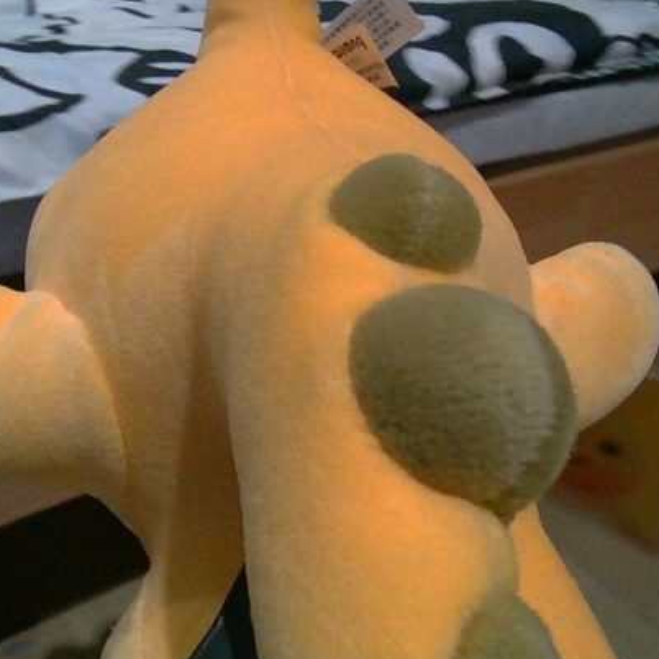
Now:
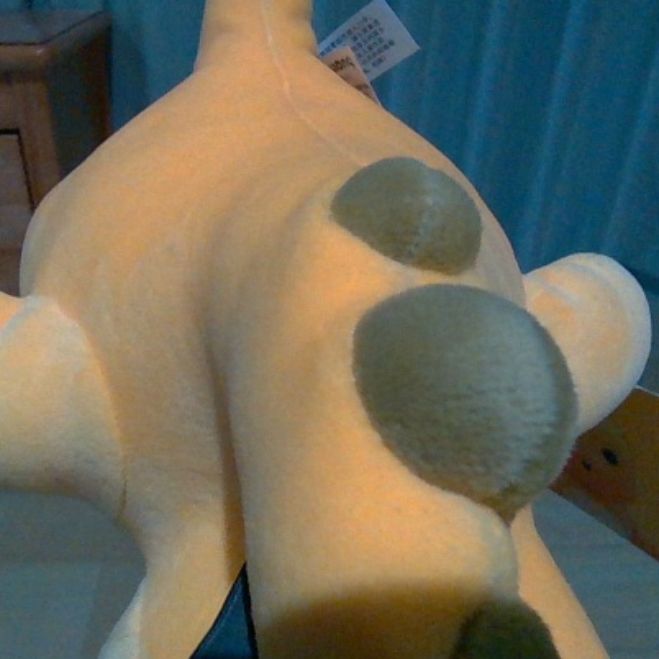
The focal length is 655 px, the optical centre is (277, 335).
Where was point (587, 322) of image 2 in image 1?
[590, 317]
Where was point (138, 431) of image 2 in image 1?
[141, 426]
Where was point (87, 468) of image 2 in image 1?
[89, 463]
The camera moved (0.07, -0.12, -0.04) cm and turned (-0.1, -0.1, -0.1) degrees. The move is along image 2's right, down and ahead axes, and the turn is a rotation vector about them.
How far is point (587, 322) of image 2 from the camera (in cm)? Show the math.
In image 1: (590, 317)
Lens distortion: small
With the camera's turn undone = (590, 317) rotated by (0.1, 0.1, 0.1) degrees = (591, 316)
Disparity in y = 316 - 322 = -6 px, too small to triangulate
Estimated depth ~ 15.4 cm
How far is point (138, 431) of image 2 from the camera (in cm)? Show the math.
In image 1: (141, 426)
Lens distortion: small
With the camera's turn undone = (141, 426) rotated by (0.1, 0.1, 0.1) degrees = (142, 425)
Disparity in y = 425 - 431 = -6 px, too small to triangulate
Estimated depth ~ 11.8 cm
